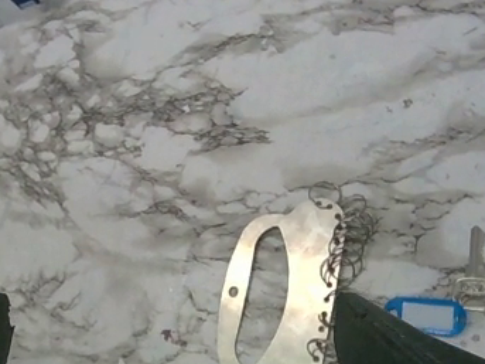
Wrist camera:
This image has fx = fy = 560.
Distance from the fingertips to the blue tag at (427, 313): 24.6 cm.
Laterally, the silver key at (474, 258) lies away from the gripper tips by 18.2 cm right.
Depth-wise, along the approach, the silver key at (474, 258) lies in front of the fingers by 12.7 cm.
